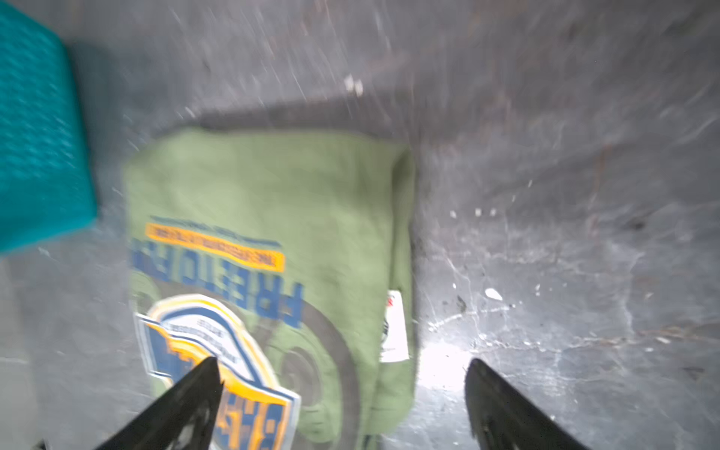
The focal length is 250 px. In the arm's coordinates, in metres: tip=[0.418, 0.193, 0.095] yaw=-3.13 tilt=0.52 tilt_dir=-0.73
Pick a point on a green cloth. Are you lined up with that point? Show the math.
Green cloth: pixel (268, 231)
Going straight down, the gripper lands at: (379, 307)
Error right in the picture: about -0.073 m
Error up in the picture: about 0.037 m
Picture right, in the arm's axes = (cos(yaw), sin(yaw)) = (cos(-3.13), sin(-3.13)) = (-1.000, -0.012)
Picture up, in the arm's axes = (-sin(yaw), cos(yaw)) = (0.012, -1.000)
Move = error right * picture right + error up * picture up = -0.073 * (-1.000, -0.012) + 0.037 * (0.012, -1.000) = (0.073, -0.036) m
Target = tip + move = (0.418, 0.193) + (0.073, -0.036) = (0.491, 0.157) m
Length of the move = sqrt(0.073^2 + (-0.036)^2) = 0.081 m
Lined up (within 0.02 m)? 0.081 >= 0.02, so no
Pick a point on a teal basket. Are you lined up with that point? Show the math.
Teal basket: pixel (46, 183)
Going straight down, the gripper lands at: (379, 307)
Error right in the picture: about -0.322 m
Error up in the picture: about 0.070 m
Picture right, in the arm's axes = (cos(yaw), sin(yaw)) = (cos(-3.13), sin(-3.13)) = (-1.000, -0.012)
Picture up, in the arm's axes = (-sin(yaw), cos(yaw)) = (0.012, -1.000)
Move = error right * picture right + error up * picture up = -0.322 * (-1.000, -0.012) + 0.070 * (0.012, -1.000) = (0.323, -0.066) m
Target = tip + move = (0.418, 0.193) + (0.323, -0.066) = (0.741, 0.127) m
Length of the move = sqrt(0.323^2 + (-0.066)^2) = 0.330 m
Lined up (within 0.02 m)? 0.330 >= 0.02, so no
